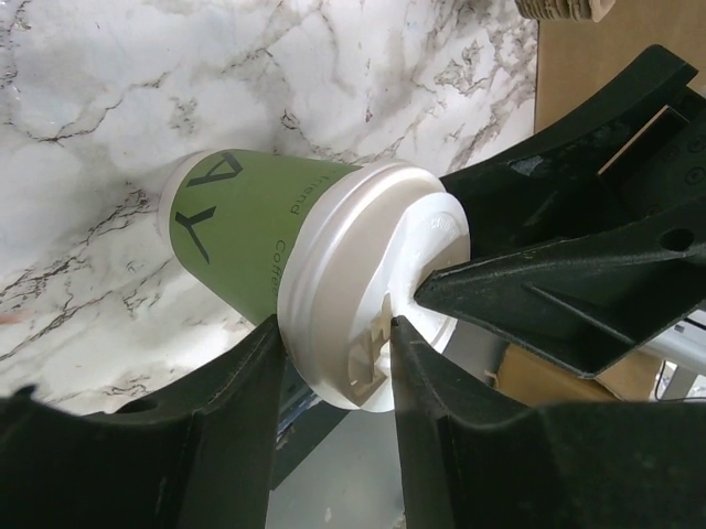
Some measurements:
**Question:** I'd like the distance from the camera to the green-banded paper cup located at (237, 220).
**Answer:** 0.157 m.

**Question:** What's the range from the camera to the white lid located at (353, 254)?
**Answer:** 0.126 m.

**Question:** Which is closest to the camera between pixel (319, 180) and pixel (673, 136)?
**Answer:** Pixel (319, 180).

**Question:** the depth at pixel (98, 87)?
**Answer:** 0.158 m.

